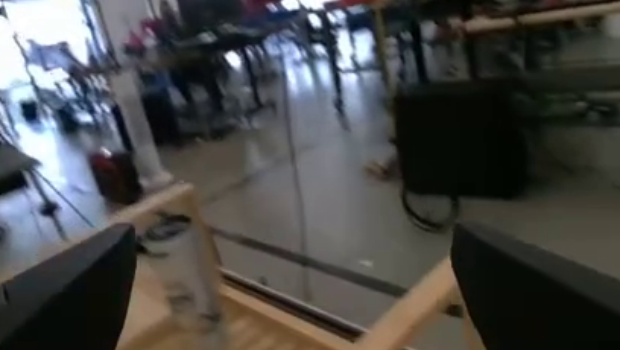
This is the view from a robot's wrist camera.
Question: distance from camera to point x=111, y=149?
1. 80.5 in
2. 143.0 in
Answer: 2.

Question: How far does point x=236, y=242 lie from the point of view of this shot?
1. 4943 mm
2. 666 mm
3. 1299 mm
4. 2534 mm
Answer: 4.

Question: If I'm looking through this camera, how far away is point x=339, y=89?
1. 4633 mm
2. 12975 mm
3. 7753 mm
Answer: 1.

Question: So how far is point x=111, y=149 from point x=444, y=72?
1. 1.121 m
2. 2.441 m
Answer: 2.

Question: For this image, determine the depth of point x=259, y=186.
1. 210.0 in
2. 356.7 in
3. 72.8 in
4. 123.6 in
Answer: 4.

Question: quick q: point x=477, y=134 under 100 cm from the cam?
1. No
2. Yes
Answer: 1.

